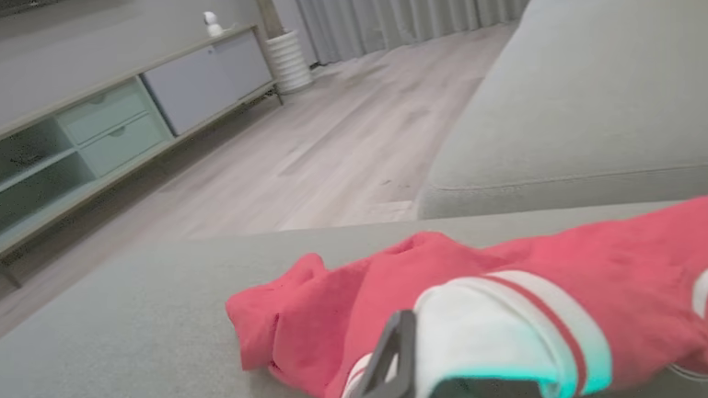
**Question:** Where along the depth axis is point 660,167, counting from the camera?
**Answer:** approximately 0.45 m

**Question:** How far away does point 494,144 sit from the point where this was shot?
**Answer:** approximately 0.60 m

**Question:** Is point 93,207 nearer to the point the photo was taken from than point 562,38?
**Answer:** no

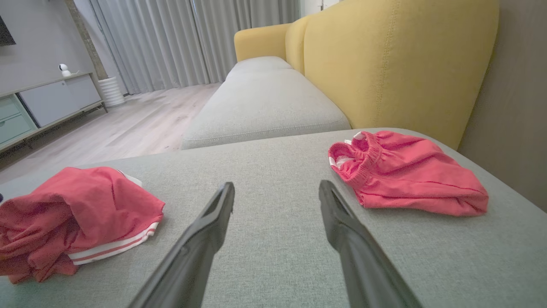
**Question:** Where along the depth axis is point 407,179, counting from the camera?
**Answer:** approximately 0.26 m

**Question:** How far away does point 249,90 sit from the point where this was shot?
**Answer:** approximately 0.94 m

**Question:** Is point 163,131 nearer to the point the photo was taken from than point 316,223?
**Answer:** no

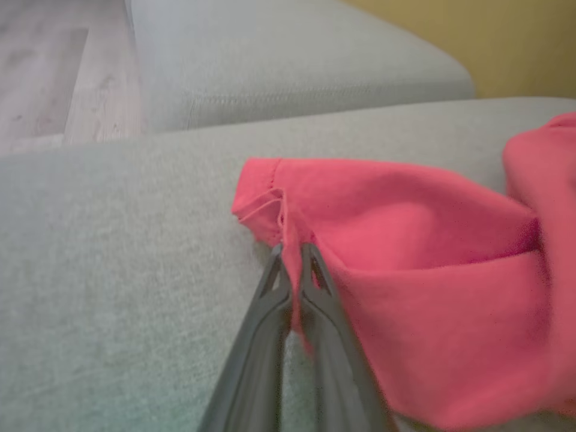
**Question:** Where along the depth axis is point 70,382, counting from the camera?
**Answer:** approximately 0.09 m

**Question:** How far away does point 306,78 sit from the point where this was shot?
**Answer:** approximately 0.41 m

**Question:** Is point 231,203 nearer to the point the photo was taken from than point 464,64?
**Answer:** yes

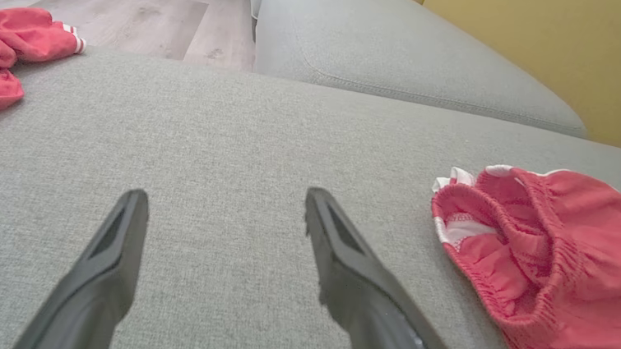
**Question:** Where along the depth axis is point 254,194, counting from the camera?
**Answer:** approximately 0.27 m

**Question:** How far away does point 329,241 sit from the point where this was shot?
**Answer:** approximately 0.09 m

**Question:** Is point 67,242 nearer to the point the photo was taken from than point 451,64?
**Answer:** yes

